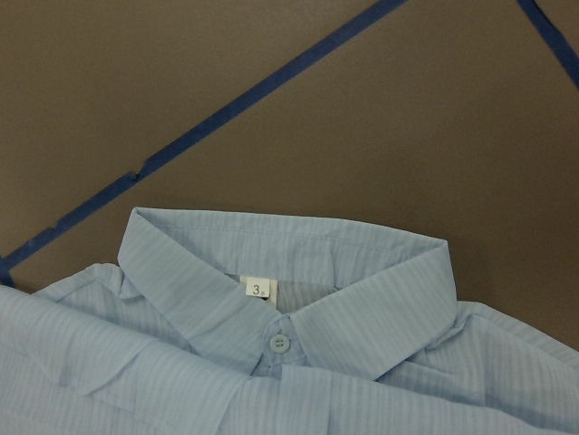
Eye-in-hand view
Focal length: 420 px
> How far is pixel 542,366 to the white neck label at 257,287? (in metres) No need to be exact.
0.18m
> What's the camera depth reading for pixel 369,385? (in metres) No need to be exact.
0.26m
> the depth at pixel 288,123? (in metres) No need to be exact.
0.27m
